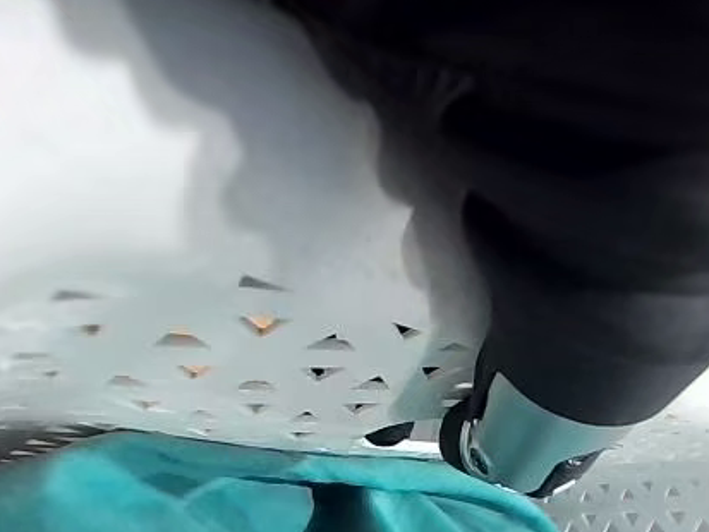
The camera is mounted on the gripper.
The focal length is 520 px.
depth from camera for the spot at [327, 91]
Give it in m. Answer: 0.07 m
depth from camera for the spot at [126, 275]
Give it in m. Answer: 0.07 m
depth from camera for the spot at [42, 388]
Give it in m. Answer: 0.09 m
